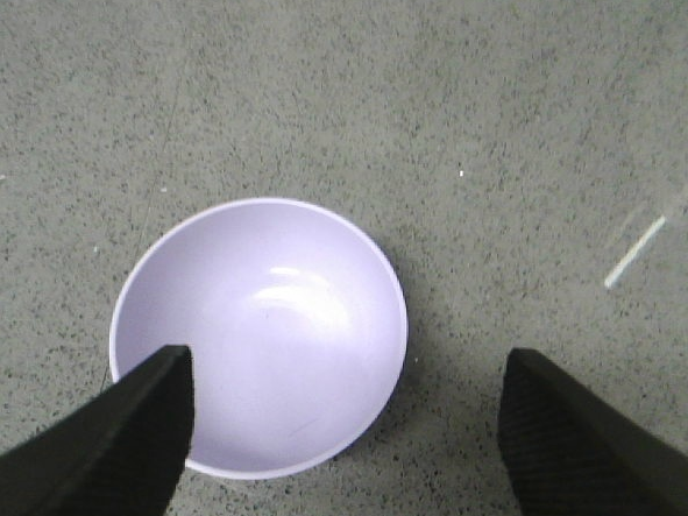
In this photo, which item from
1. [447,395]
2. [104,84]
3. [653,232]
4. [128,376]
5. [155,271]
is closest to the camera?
[128,376]

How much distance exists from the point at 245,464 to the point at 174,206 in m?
0.18

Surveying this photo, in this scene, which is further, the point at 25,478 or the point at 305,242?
the point at 305,242

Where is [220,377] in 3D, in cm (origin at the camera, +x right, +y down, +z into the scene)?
(-6.3, 6.1, 29.9)

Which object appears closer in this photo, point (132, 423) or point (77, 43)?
point (132, 423)

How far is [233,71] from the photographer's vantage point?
1.379 feet

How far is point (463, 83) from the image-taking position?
419 millimetres

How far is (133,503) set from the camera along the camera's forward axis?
91 mm

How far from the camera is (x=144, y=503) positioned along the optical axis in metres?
0.10

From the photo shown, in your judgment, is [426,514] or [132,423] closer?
[132,423]

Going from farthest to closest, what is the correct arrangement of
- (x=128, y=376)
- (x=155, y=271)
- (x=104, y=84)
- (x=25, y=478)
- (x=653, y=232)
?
(x=104, y=84)
(x=653, y=232)
(x=155, y=271)
(x=128, y=376)
(x=25, y=478)

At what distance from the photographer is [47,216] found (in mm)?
363

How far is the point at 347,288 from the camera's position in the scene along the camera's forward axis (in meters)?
0.31

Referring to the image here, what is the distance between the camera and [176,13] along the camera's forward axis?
0.45 metres

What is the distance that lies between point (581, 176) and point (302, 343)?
0.713 ft

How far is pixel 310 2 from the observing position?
457mm

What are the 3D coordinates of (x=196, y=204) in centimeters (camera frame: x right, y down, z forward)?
(-9.3, -3.4, 36.6)

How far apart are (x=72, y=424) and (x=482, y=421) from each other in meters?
0.26

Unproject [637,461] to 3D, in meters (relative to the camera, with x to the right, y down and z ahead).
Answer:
(0.039, 0.027, 0.078)

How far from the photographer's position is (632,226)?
364mm

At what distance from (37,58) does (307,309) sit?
0.947ft

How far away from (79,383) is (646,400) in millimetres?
305

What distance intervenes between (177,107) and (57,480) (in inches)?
14.48
